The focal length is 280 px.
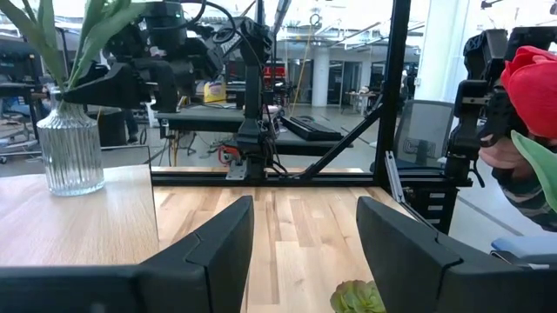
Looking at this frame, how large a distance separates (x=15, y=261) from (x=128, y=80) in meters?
0.225

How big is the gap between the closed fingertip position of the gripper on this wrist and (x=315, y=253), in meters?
0.394

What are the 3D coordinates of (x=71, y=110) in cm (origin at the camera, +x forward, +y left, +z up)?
(33.3, 25.0, 5.8)

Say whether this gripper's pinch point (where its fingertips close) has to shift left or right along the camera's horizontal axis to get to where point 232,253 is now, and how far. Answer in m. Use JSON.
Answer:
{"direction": "left", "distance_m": 0.023}

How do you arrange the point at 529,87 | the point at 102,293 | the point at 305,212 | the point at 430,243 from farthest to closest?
the point at 305,212 → the point at 529,87 → the point at 430,243 → the point at 102,293

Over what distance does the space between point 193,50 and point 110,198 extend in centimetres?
27.8

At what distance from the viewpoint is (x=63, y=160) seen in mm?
328

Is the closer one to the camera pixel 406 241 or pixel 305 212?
pixel 406 241

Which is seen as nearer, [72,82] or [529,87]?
[529,87]

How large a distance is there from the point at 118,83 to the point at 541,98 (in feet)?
1.297

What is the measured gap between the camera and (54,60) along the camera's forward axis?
1.102ft

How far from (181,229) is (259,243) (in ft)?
0.512

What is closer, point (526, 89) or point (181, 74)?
point (526, 89)

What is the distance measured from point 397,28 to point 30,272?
0.768m

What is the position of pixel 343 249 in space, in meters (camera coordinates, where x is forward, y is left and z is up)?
(0.488, -0.108, -0.158)

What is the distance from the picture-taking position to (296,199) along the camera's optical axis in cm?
67.7

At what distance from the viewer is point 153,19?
0.405 meters

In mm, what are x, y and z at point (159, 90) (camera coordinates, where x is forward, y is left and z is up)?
(358, 155, 87)

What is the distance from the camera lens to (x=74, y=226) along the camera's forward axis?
10.38 inches

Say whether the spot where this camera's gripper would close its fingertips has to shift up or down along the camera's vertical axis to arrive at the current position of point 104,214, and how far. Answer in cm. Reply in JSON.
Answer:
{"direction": "down", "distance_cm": 3.8}

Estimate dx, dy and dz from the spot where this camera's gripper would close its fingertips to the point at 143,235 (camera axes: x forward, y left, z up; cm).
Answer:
(14.7, 13.6, -5.1)

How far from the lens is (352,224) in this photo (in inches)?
22.52

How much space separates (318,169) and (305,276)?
39.1 cm

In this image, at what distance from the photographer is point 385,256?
8.3 centimetres

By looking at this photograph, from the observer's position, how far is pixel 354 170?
838 millimetres

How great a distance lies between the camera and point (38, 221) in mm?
269

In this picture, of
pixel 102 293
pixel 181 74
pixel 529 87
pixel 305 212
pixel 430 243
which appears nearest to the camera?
pixel 102 293
